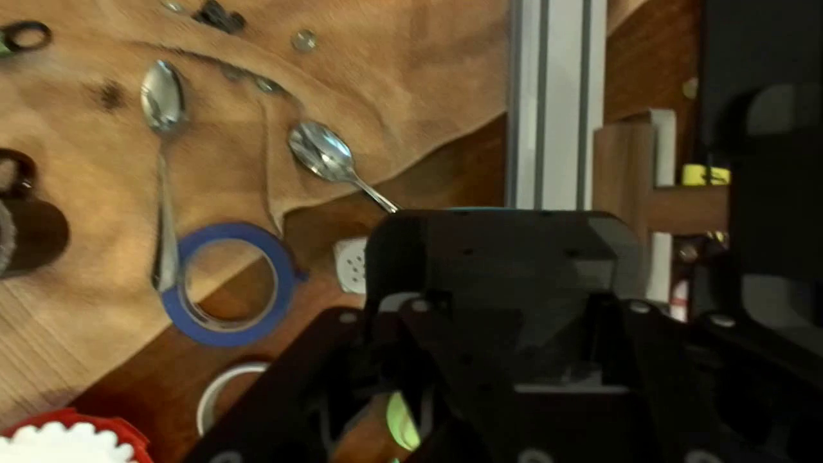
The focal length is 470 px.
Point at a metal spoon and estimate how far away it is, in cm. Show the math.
Position in the image: (161, 90)
Edge pixels: (163, 61), (163, 290)
Size in pixels = 290 - 61 = 229 px
True size: about 19.5 cm
Distance from the camera = focal length * true size / size in pixels = 470 * 19.5 / 229 = 40.0 cm
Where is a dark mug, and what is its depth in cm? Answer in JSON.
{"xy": [33, 220], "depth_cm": 35.7}
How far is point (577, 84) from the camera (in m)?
0.43
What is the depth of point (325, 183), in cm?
43.1
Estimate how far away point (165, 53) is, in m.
0.40
